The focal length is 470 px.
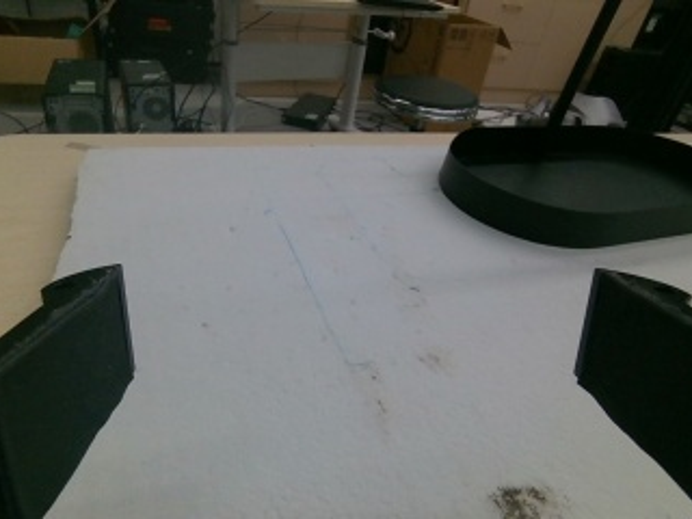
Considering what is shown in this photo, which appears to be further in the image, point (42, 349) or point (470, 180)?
point (470, 180)

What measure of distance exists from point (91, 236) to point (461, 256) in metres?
0.23

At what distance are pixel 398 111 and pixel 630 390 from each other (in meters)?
1.30

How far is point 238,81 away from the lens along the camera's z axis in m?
1.76

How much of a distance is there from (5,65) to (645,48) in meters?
3.23

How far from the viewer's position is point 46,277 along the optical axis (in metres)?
0.25

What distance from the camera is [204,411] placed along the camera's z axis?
185 mm

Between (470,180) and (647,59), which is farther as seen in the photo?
(647,59)

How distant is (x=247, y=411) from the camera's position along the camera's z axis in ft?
0.62

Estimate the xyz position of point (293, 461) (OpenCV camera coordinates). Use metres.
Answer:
(-0.020, 0.076, 0.175)

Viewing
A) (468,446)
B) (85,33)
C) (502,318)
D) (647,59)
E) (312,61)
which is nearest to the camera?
(468,446)

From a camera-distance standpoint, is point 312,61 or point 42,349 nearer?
point 42,349

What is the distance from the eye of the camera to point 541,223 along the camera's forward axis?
1.121ft

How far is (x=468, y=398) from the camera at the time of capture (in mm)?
216

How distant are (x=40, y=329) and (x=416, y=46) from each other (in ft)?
8.50

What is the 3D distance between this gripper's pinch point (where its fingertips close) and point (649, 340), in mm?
59

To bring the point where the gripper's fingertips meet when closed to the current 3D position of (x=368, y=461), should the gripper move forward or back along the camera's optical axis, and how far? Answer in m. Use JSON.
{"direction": "forward", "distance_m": 0.068}

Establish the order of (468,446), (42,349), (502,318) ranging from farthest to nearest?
(502,318) → (468,446) → (42,349)

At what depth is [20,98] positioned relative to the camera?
208.3cm

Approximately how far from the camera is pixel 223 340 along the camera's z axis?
219mm

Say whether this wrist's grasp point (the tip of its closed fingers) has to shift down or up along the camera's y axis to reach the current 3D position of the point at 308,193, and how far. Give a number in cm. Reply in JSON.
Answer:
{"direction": "up", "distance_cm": 5.6}

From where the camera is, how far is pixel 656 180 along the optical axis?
1.614 ft

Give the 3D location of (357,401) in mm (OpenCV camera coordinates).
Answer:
(5, 61, 204)

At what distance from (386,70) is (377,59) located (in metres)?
0.09

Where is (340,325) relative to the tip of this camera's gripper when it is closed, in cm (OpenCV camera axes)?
(-0.4, 2.8, 12.9)

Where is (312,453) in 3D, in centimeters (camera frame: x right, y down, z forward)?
(-1.3, 7.4, 17.9)

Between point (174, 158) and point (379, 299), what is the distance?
0.714 feet
